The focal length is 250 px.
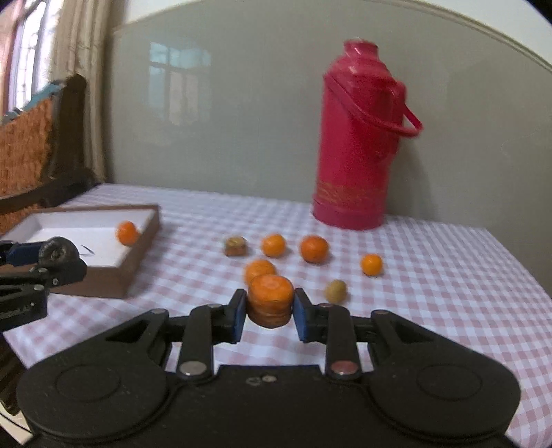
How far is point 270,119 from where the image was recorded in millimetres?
569

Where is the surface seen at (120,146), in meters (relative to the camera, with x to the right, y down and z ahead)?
(-0.490, -0.287, 0.706)

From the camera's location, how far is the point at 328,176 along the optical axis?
460 mm

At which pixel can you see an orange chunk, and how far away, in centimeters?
(271, 305), 12.7 centimeters

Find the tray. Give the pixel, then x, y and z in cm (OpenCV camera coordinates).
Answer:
(138, 255), at (-18.0, 3.0, 32.0)

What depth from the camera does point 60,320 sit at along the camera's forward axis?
20.7 centimetres

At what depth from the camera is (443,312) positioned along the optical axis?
0.826 feet

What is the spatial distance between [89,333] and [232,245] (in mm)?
222

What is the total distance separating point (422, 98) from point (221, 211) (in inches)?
20.51

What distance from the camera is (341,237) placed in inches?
17.13

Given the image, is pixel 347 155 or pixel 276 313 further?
pixel 347 155

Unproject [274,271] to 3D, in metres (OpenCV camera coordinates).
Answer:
(0.006, 0.043, 0.290)

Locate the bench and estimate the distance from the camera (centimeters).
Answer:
(431, 293), 28.8 centimeters

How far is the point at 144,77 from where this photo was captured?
1.947 ft

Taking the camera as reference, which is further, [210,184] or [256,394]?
[210,184]

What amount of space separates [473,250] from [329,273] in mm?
338

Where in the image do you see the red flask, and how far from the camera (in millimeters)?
[355, 138], 399 millimeters

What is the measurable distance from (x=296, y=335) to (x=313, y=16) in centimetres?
64.3

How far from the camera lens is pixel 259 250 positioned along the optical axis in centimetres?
38.5

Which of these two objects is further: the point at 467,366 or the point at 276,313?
the point at 276,313

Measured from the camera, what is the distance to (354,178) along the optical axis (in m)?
0.430
